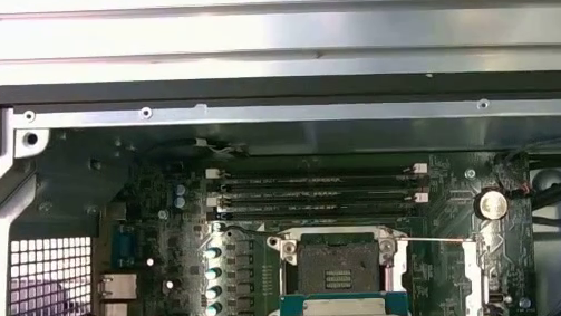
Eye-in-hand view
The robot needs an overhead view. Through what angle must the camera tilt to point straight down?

11 degrees

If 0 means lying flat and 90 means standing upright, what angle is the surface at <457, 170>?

1 degree

